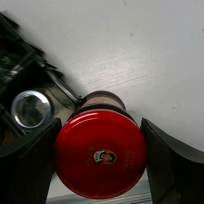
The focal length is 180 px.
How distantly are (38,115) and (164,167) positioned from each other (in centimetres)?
24.1

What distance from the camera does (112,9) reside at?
1.212ft

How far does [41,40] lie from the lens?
1.298 feet

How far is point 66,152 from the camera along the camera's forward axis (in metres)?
0.113

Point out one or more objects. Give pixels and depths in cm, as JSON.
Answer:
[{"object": "red-lidded jar", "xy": [100, 156], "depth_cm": 11.2}]

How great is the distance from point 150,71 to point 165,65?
0.032 meters

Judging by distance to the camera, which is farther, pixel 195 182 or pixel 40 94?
pixel 40 94

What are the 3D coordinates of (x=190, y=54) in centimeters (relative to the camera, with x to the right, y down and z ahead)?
(17.6, -9.5, 34.2)

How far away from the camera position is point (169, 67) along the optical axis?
0.348 metres

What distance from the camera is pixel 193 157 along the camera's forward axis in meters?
0.068

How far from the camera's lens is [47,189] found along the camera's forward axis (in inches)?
4.64

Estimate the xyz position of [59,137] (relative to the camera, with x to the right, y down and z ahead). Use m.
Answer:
(-0.028, 0.023, 0.114)

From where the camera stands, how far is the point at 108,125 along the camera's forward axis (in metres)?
0.109

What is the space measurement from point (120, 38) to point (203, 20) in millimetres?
168

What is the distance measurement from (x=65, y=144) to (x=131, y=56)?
0.290 meters

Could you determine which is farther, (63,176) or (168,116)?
(168,116)

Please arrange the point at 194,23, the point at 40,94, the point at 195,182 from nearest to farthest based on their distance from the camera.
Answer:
1. the point at 195,182
2. the point at 40,94
3. the point at 194,23

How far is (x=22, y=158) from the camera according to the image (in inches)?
3.29
